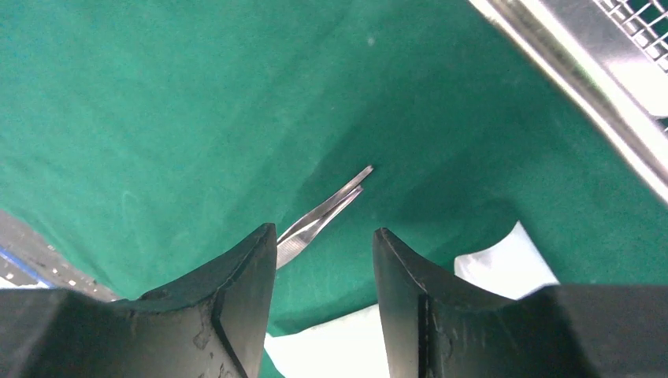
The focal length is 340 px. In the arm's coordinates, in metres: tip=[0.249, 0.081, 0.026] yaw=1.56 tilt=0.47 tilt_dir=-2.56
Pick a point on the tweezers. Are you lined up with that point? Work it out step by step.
Tweezers: pixel (307, 227)
Spot straight below the gripper: (333, 215)
Error right in the image ≈ -0.013 m
Error up in the image ≈ -0.009 m
Image right, in the arm's axes = (cos(yaw), sin(yaw)) = (cos(1.56), sin(1.56)) = (0.011, 1.000)
Image up, in the arm's axes = (-sin(yaw), cos(yaw)) = (-1.000, 0.011)
Move = error right · image right + error up · image up = -0.013 · (0.011, 1.000) + (-0.009) · (-1.000, 0.011) = (0.009, -0.013) m
New position = tip + move = (0.249, 0.081) + (0.009, -0.013) = (0.258, 0.068) m
Distance to move = √(0.009² + (-0.013)²) = 0.016 m
Lined up (within 0.02 m)? 0.016 < 0.02, so yes
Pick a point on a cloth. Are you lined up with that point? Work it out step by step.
Cloth: pixel (195, 112)
Spot straight below the gripper: (333, 215)
Error right in the image ≈ -0.067 m
Error up in the image ≈ 0.044 m
Image right, in the arm's axes = (cos(yaw), sin(yaw)) = (cos(1.56), sin(1.56)) = (0.011, 1.000)
Image up, in the arm's axes = (-sin(yaw), cos(yaw)) = (-1.000, 0.011)
Move = error right · image right + error up · image up = -0.067 · (0.011, 1.000) + 0.044 · (-1.000, 0.011) = (-0.045, -0.067) m
New position = tip + move = (0.249, 0.081) + (-0.045, -0.067) = (0.204, 0.014) m
Distance to move = √((-0.045)² + (-0.067)²) = 0.081 m
Lined up (within 0.02 m)? 0.081 ≥ 0.02, so no
